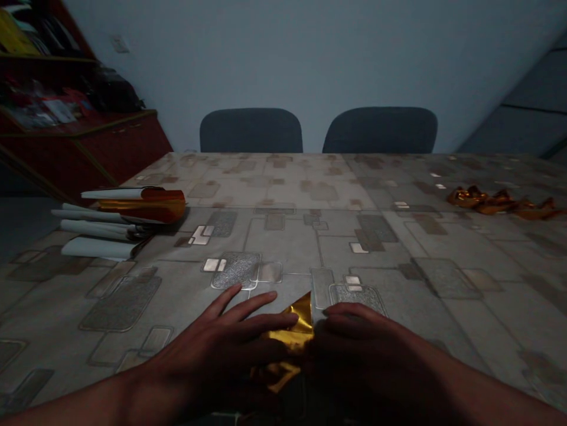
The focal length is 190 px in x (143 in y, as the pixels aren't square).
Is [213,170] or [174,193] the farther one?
[213,170]

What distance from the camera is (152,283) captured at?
10.26 inches

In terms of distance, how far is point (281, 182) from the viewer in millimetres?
501

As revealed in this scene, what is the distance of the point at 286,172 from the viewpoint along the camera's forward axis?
21.61 inches

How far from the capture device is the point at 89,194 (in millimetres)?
336

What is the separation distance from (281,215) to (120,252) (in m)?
0.292

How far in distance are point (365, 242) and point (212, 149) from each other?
0.692 meters

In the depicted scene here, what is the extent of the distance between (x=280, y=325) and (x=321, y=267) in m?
0.117

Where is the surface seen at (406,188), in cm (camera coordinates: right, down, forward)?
(31.6, -8.6, 49.8)

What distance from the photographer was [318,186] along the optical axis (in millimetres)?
488

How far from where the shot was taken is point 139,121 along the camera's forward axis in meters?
1.199

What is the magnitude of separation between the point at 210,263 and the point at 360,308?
21.6 cm

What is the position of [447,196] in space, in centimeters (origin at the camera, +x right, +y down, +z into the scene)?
(39.0, -5.5, 46.6)

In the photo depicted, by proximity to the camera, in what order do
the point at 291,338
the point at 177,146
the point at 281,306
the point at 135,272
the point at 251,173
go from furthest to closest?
the point at 177,146 → the point at 251,173 → the point at 135,272 → the point at 281,306 → the point at 291,338

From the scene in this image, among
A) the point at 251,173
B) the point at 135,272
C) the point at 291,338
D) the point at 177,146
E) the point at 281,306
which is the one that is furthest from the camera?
the point at 177,146

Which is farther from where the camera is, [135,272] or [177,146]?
[177,146]

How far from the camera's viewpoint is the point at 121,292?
0.248 m

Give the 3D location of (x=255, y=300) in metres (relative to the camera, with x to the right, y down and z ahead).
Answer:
(-0.034, 0.138, 0.224)

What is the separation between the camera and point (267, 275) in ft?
0.905

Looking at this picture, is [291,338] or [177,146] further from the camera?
[177,146]

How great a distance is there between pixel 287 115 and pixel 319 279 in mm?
752

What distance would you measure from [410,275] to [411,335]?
14.1 centimetres

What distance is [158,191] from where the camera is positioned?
33.4cm
